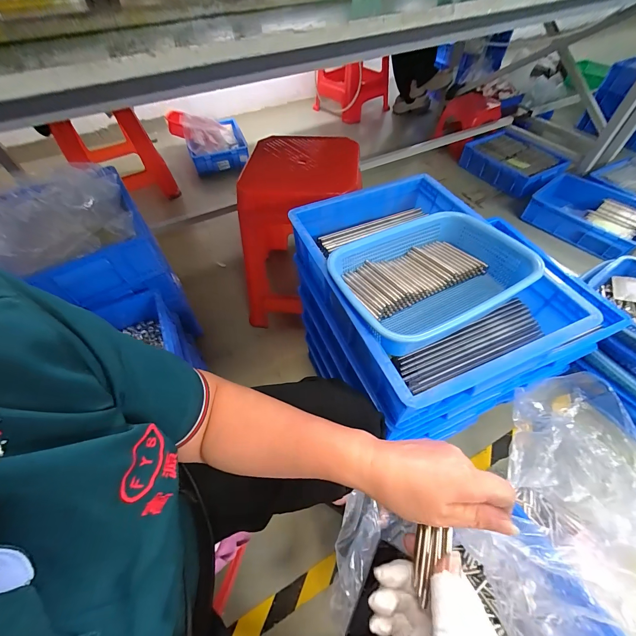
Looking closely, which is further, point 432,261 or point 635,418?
point 635,418

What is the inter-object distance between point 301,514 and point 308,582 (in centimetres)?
12.2

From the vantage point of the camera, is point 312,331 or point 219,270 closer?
point 312,331

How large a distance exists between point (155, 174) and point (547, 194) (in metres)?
1.74

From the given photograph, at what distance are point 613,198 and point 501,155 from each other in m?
0.55

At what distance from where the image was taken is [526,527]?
43.1cm

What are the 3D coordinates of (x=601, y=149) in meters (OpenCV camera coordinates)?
(1.255, -0.749, 1.309)

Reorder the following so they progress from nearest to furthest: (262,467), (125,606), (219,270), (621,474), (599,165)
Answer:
(125,606), (262,467), (621,474), (219,270), (599,165)

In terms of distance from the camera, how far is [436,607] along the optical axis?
0.21 metres

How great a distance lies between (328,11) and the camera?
1.771 feet

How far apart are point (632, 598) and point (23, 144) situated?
243.5 cm

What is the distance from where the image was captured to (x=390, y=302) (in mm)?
459

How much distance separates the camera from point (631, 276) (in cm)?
77.8

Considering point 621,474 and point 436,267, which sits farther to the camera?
point 621,474

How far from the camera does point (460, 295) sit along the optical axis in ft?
1.64

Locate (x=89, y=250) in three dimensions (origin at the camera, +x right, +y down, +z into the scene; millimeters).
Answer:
(-491, -145, 634)

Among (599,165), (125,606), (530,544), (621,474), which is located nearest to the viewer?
(125,606)

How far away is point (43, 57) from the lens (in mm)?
345

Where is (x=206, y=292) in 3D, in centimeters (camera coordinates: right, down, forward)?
(-43.4, -10.0, 115.3)

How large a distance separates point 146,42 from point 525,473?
1091mm

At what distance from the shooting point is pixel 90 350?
0.620ft

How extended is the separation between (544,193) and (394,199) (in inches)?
44.62

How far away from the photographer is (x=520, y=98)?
179.3 cm
